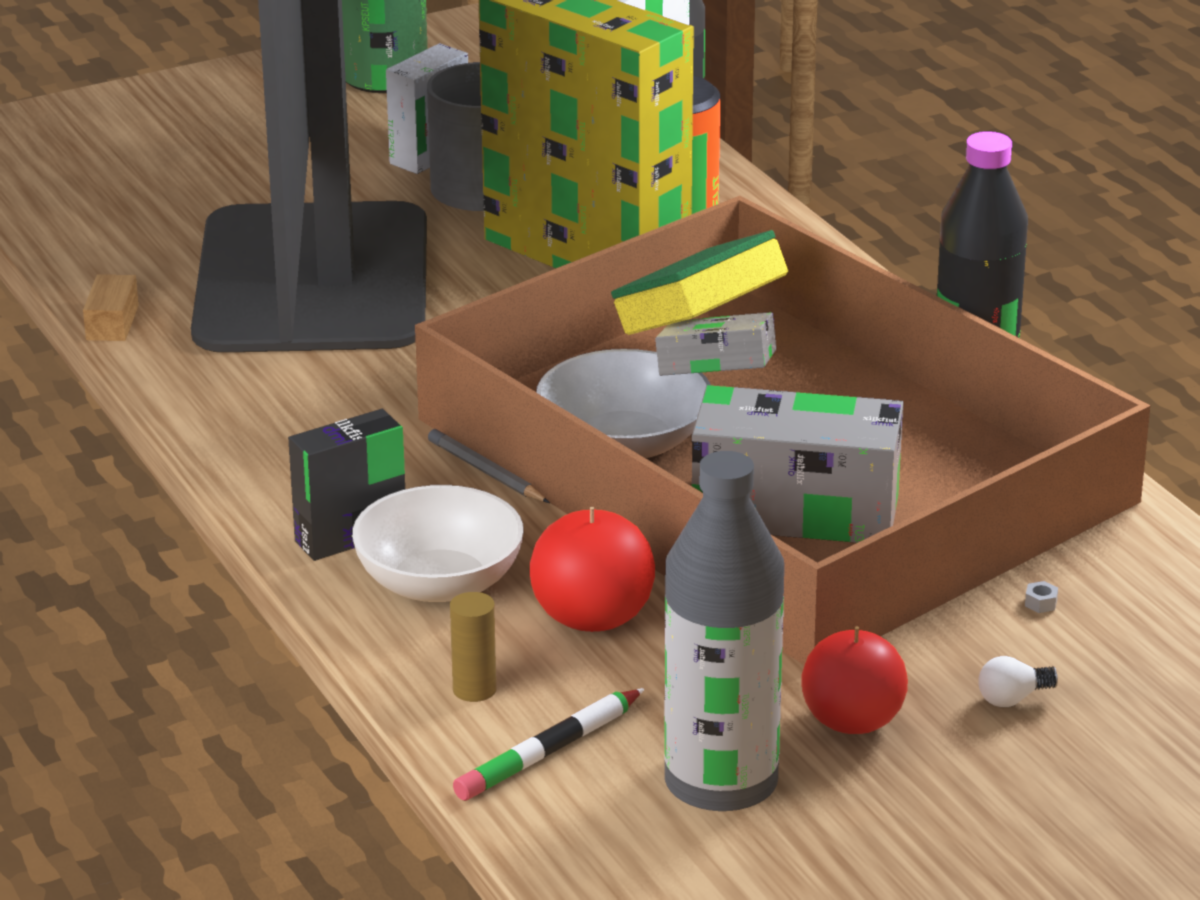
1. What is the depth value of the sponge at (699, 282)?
225cm
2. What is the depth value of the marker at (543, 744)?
195cm
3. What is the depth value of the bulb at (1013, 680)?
198cm
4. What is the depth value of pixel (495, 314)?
230cm
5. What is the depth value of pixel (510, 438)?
221cm
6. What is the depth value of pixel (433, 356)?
225cm
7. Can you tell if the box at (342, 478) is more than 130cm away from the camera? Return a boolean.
True
